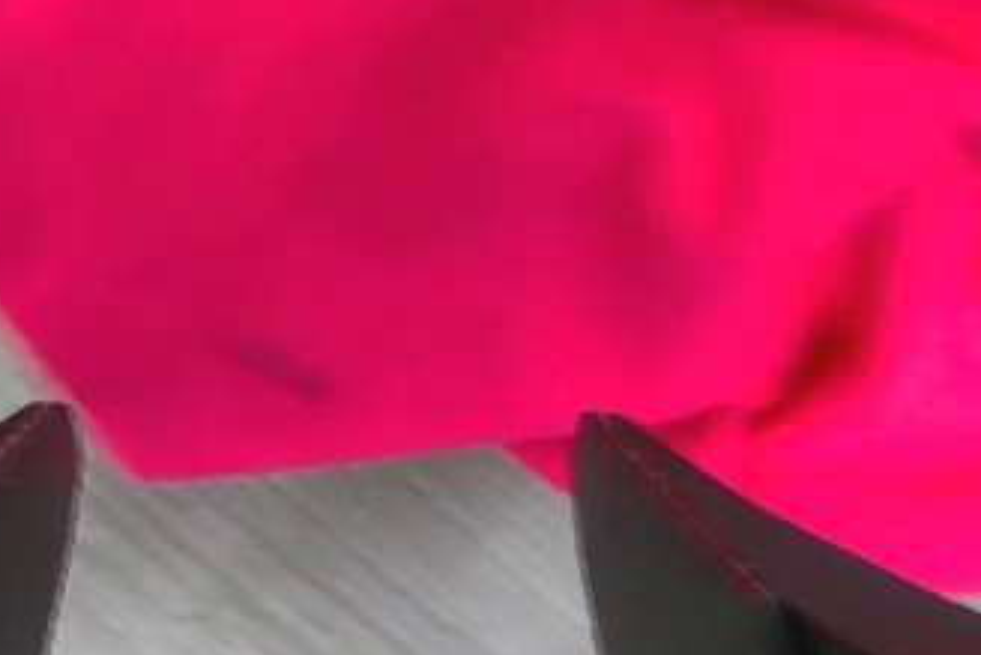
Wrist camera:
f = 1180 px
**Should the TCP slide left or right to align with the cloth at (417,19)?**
Right

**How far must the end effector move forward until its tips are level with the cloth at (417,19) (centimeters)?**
8.0 cm

